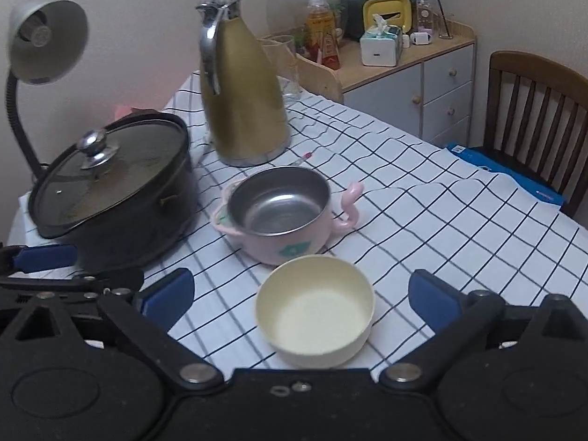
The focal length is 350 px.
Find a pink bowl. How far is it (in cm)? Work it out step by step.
Pixel: (273, 246)
Opposite edges: (223, 234), (361, 187)
Apparent span = sqrt((361 - 223)^2 + (234 - 187)^2) = 146 px
Physical span ≈ 16.5 cm
Distance = focal length * physical span / apparent span = 350 * 16.5 / 146 = 39.6 cm
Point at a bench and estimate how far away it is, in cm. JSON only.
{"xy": [506, 162], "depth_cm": 98.6}
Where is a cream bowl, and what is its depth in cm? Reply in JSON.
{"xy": [315, 309], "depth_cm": 35.8}
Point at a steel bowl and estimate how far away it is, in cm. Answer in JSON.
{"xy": [280, 201], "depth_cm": 45.5}
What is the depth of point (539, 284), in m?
0.33
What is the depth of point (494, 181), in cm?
46.0
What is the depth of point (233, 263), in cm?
42.7
